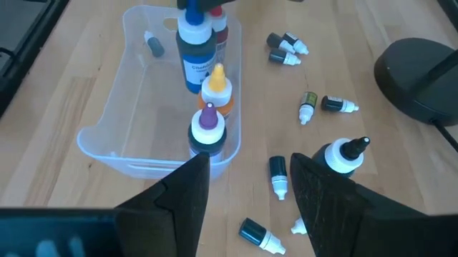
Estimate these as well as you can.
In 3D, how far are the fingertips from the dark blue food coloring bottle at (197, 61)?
about 14.1 centimeters

